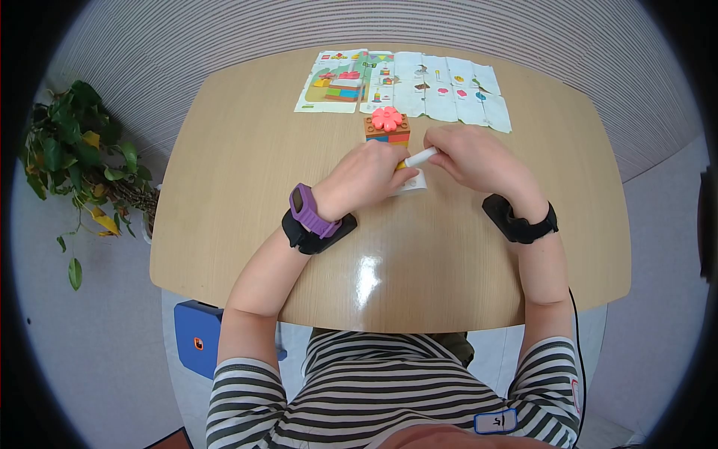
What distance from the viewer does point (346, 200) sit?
0.23 metres

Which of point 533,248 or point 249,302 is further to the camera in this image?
point 249,302

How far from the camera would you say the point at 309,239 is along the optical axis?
24.3 centimetres

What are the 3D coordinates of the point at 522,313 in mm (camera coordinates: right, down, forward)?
(257, 141, 287)

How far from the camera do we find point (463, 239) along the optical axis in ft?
1.05

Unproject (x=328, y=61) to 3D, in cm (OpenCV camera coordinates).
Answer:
(-7.7, -36.1, 41.0)

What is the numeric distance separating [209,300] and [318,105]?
414mm

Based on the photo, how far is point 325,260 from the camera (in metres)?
0.33

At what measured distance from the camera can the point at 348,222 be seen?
0.29 meters

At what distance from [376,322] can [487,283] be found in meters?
0.18

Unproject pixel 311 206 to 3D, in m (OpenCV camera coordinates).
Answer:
(-0.050, -0.019, 0.220)

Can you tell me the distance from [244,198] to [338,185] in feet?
0.72

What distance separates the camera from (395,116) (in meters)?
0.28

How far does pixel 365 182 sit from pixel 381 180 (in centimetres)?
1.8

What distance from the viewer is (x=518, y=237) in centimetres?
22.7

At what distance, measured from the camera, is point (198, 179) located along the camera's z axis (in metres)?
0.37

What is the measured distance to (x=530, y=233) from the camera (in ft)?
0.67

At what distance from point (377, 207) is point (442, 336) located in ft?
0.89

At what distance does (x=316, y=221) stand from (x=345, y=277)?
130 mm
